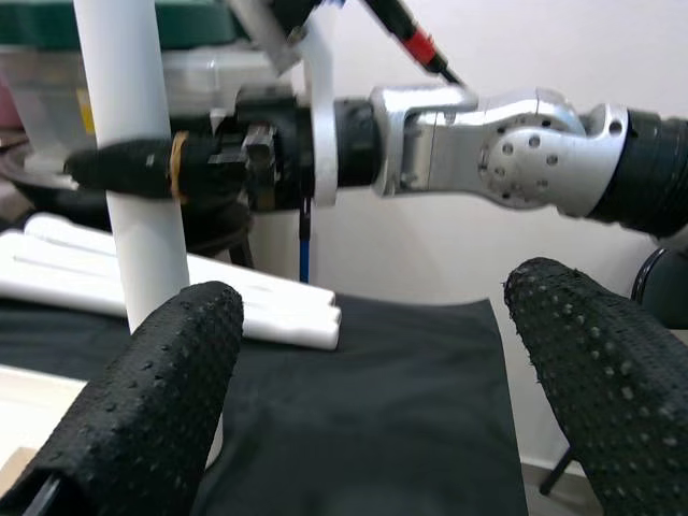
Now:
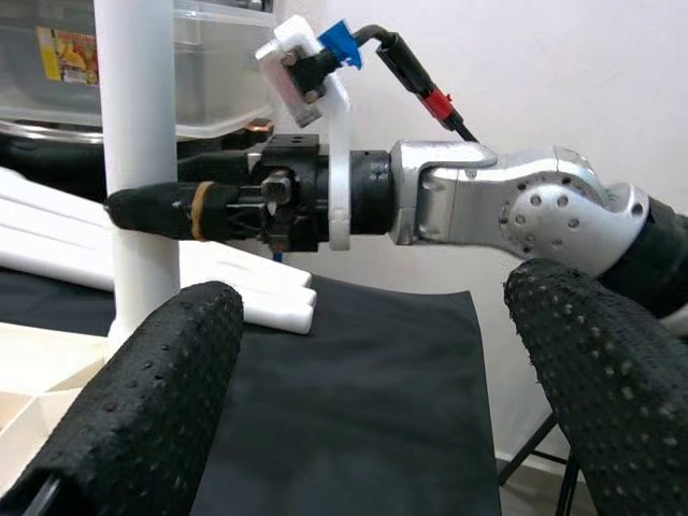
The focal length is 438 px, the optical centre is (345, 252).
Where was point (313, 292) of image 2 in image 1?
[338, 310]
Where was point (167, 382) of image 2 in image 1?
on the gripper
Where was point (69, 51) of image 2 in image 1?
hidden
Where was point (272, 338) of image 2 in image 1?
[300, 356]
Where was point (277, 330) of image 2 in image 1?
[305, 348]
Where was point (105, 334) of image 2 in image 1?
hidden
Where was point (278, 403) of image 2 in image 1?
[309, 417]
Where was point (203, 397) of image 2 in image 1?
on the gripper
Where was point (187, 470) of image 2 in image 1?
on the gripper
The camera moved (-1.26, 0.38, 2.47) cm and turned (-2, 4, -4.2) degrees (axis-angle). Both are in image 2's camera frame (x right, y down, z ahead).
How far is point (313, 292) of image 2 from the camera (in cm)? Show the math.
Match in image 1: (338, 310)
Lens distortion: small
Corrected for the turn = (338, 310) rotated by (2, -4, 4.2) degrees = (304, 293)
Disparity in x = 304 - 313 = -9 px, too small to triangulate
Estimated depth ~ 43.1 cm
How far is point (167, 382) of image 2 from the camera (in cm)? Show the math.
Match in image 1: it moves with the camera, so can't triangulate
Estimated depth ~ 6.5 cm
